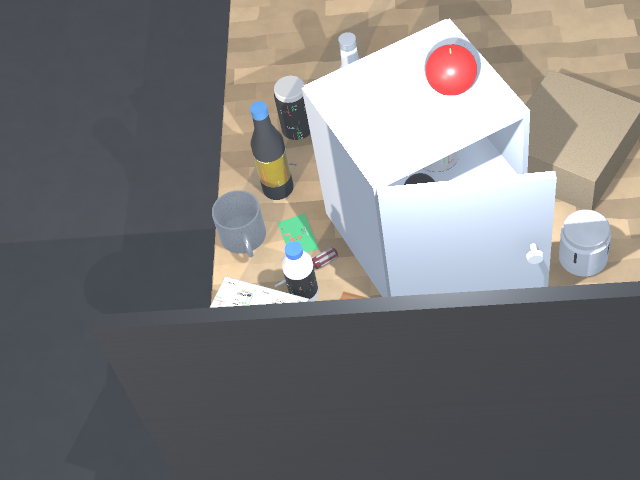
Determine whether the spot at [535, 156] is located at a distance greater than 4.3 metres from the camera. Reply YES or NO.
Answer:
NO
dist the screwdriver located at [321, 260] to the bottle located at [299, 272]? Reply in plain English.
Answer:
My estimate is 0.11 metres.
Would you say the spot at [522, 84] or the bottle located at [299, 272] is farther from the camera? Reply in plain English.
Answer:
The spot at [522, 84] sits farther back.
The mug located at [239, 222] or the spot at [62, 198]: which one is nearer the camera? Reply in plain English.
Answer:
The mug located at [239, 222], I think.
